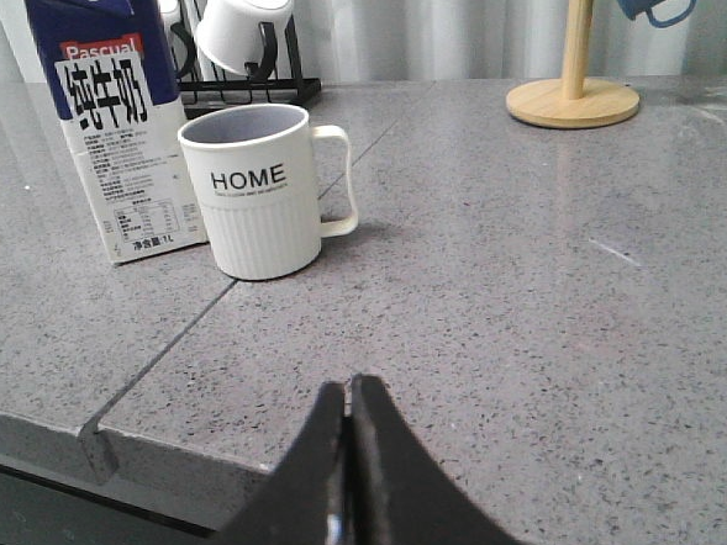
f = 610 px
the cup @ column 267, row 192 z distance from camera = 36 cm.
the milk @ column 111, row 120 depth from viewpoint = 39 cm.
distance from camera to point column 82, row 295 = 41 cm.
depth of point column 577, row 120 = 57 cm.
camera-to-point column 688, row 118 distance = 57 cm.
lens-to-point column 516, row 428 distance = 27 cm.
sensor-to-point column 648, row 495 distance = 24 cm.
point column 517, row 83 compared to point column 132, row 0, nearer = Point column 132, row 0.
